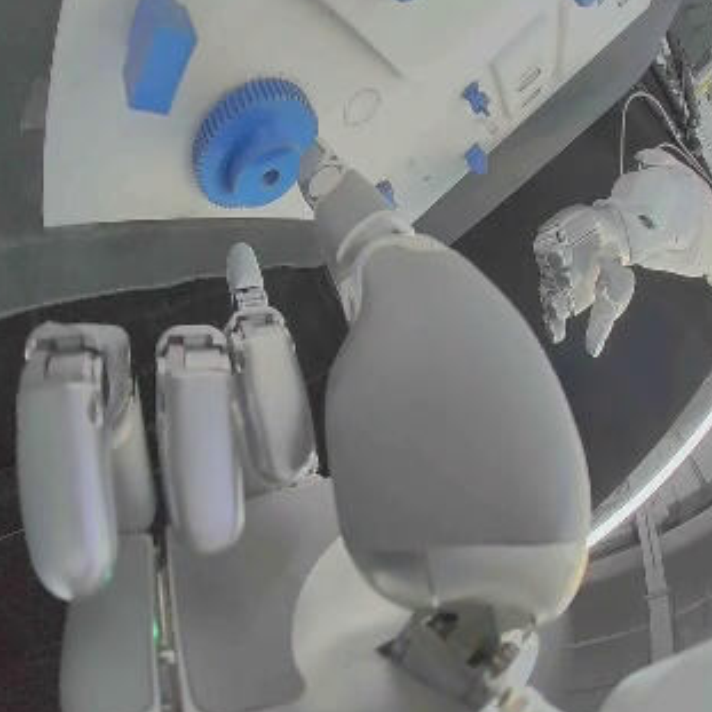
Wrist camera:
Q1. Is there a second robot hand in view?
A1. Yes, another robot hand is visible on the right.

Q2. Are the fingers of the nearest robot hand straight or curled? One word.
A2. Curled

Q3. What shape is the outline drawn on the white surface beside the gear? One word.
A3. Oval

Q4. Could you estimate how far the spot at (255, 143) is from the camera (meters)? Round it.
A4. 0.10

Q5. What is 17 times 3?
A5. It's 51

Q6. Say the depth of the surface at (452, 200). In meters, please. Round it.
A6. 0.41

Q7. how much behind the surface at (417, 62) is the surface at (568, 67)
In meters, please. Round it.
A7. 0.09

